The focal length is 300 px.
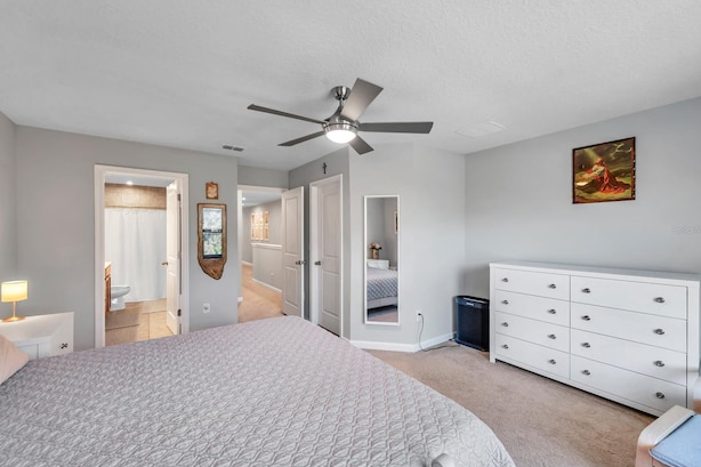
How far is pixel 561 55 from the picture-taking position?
1816mm

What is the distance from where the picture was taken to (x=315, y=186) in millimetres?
4414

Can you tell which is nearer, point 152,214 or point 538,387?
point 538,387

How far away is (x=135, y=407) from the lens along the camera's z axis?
1.29 meters

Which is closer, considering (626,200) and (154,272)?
(626,200)

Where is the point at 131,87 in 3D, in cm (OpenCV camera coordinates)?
(-159, -106, 214)

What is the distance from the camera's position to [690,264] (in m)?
2.48

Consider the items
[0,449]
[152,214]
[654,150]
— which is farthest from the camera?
[152,214]

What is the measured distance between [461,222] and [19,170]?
4.95m

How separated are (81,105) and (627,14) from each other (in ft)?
12.3

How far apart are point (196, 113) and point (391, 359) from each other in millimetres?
3171

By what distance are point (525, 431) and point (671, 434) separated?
0.82 meters

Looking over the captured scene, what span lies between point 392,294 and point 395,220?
90cm

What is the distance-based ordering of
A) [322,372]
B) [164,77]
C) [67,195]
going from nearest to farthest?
1. [322,372]
2. [164,77]
3. [67,195]

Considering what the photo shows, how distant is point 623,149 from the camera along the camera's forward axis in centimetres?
277

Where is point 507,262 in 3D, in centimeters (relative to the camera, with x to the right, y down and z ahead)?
(183, 33, 352)

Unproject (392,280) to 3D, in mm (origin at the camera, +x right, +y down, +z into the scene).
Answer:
(506, 571, 3681)

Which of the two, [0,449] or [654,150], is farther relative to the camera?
[654,150]

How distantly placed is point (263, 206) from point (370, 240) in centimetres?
538

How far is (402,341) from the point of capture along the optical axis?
12.0 feet

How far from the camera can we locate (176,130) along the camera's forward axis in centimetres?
306

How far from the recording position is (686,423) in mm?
1659

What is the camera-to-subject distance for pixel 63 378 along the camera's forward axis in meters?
1.53
